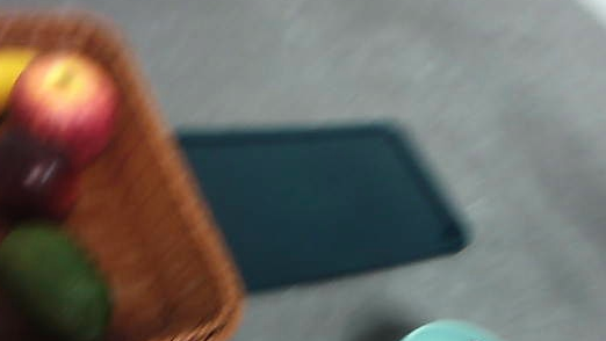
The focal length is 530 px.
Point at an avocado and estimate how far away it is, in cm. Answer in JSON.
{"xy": [47, 274], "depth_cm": 28.9}
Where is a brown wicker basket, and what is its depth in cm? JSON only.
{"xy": [139, 218], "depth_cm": 37.5}
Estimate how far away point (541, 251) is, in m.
0.526
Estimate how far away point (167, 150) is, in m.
0.364
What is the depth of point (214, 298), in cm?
32.2
